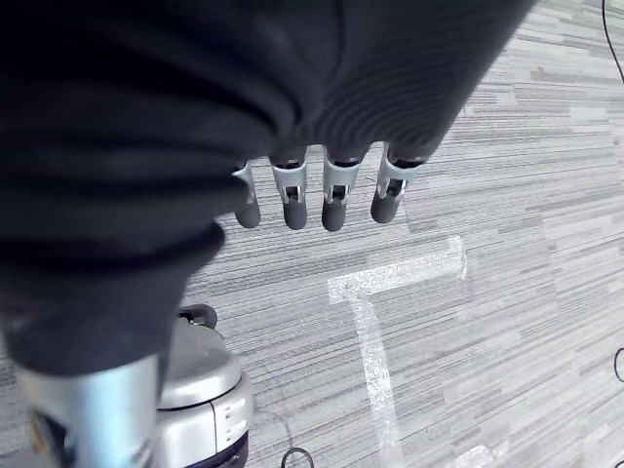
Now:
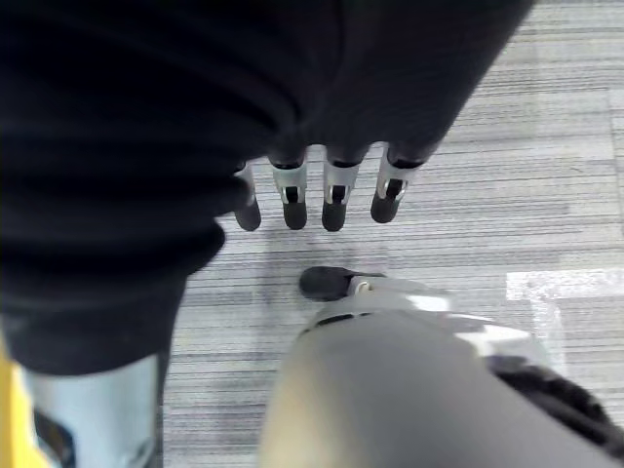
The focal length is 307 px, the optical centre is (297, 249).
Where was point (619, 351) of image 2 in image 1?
[421, 329]
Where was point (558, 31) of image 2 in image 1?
hidden
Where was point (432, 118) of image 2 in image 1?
on the gripper
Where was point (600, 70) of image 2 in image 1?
hidden
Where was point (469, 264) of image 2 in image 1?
[294, 277]
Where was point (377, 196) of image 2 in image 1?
on the gripper
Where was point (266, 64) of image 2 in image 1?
on the gripper
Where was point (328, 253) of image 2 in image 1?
hidden
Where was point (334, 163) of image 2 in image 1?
on the gripper
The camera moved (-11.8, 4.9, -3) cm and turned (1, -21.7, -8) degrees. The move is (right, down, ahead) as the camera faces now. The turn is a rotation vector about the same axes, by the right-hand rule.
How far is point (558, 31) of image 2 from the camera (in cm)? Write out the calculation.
Match in image 1: hidden, so can't triangulate
Depth by eye ≈ 53.5 cm
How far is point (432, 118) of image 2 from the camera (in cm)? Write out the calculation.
Match in image 1: it moves with the camera, so can't triangulate
Depth by eye ≈ 8.5 cm
